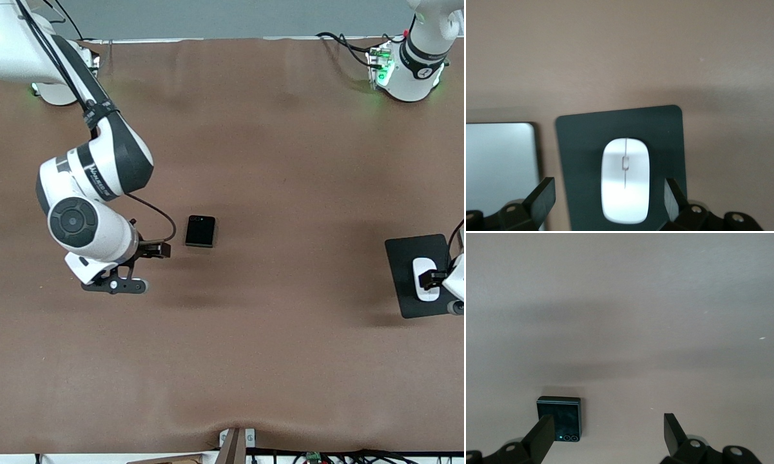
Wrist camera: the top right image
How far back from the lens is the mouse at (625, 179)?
Approx. 23.1 cm

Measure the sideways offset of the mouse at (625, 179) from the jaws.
Right: 1.5 cm

